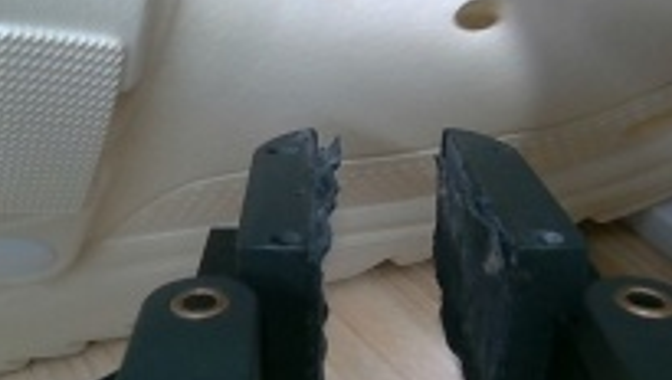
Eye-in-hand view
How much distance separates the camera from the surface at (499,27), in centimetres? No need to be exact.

14

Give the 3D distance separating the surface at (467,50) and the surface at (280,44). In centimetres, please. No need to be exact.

4

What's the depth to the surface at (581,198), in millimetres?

161

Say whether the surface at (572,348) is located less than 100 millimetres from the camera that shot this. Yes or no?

Yes.

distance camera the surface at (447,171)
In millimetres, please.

104

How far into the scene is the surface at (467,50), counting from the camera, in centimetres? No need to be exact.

14

